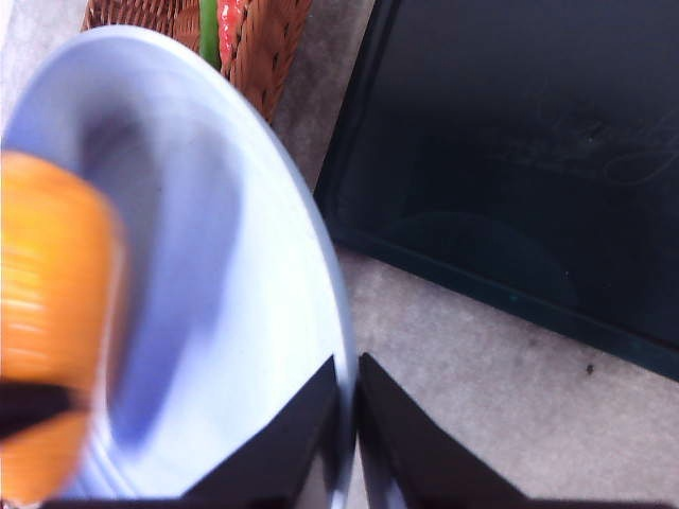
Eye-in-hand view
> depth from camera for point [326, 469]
0.090 m
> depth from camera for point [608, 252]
0.193 m
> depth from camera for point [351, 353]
0.101 m
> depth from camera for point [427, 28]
0.255 m
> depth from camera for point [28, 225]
0.140 m
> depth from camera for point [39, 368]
0.141 m
